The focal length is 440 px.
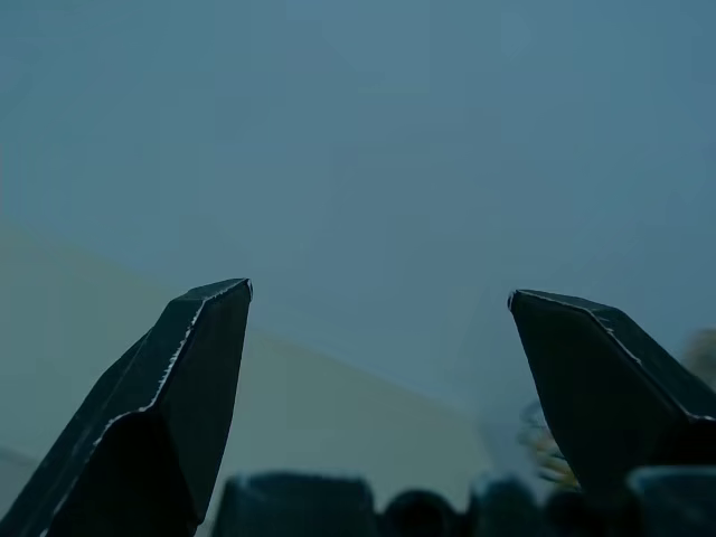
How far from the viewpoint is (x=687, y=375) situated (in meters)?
0.064

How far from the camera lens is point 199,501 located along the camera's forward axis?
67mm

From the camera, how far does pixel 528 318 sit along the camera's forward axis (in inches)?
3.78

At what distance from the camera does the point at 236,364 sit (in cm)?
9.2

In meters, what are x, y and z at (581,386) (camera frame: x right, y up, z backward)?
(0.039, -0.021, -0.075)

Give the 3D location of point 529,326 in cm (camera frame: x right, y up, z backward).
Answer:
(3.9, -1.3, -9.6)

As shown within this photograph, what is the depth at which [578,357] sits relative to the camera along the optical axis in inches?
3.00

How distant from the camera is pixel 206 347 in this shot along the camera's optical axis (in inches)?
2.83

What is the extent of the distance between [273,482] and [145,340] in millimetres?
31

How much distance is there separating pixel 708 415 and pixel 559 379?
0.088ft

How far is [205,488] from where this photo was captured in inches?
2.73

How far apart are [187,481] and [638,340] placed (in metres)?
0.073

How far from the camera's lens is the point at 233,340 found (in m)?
0.089

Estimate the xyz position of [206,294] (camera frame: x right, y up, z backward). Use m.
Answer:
(-0.027, -0.005, -0.081)

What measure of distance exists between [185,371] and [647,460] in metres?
0.067

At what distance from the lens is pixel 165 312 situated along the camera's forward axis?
2.99 inches

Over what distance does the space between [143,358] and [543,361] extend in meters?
0.074
